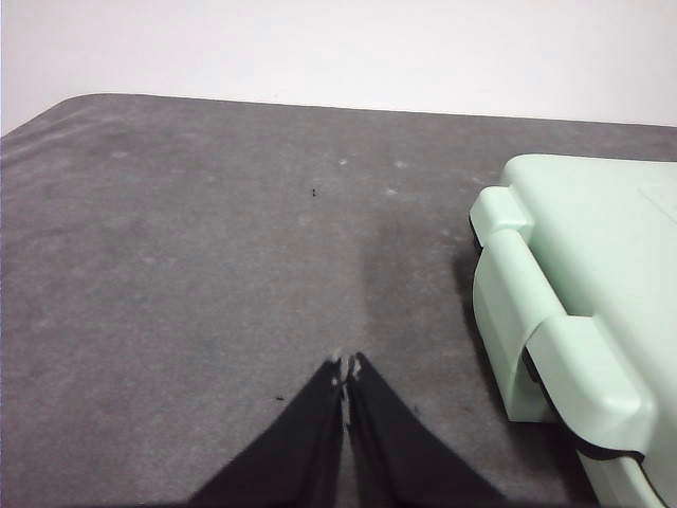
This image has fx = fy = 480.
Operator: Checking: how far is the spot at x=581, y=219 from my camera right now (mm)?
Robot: 257 mm
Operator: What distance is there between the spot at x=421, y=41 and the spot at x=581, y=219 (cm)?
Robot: 46.6 cm
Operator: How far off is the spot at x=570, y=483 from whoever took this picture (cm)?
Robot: 22.3 cm
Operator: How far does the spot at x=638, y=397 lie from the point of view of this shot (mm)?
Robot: 169 mm
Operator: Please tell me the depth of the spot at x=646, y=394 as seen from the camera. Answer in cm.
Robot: 16.9 cm
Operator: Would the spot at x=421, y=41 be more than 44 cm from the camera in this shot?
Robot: yes
